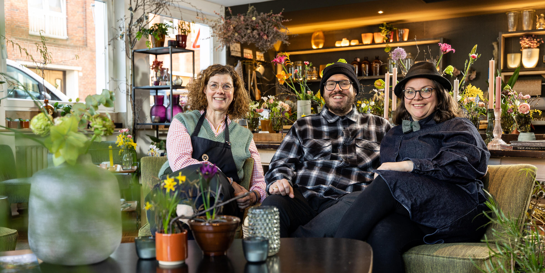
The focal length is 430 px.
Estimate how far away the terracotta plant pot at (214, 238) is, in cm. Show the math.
Edges: (188, 221), (240, 221)
Real span ≈ 13.4 cm
Apparent span = 240 - 188 = 52 px
Distance = focal length × real span / apparent span = 430 × 13.4 / 52 = 110.8 cm
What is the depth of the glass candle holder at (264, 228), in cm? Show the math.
Edges: (266, 205), (268, 255)
Real span ≈ 13.5 cm
Apparent span = √((268 - 266)² + (255 - 205)²) = 50 px
Distance = focal length × real span / apparent span = 430 × 13.5 / 50 = 116.1 cm
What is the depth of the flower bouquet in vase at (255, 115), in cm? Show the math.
Edges: (257, 101), (251, 131)
Real span ≈ 21.4 cm
Apparent span = √((257 - 251)² + (131 - 101)²) = 31 px
Distance = focal length × real span / apparent span = 430 × 21.4 / 31 = 296.8 cm
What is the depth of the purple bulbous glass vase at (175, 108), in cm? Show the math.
Edges: (178, 94), (169, 122)
Real span ≈ 29.7 cm
Apparent span = √((178 - 169)² + (122 - 94)²) = 29 px
Distance = focal length × real span / apparent span = 430 × 29.7 / 29 = 440.4 cm
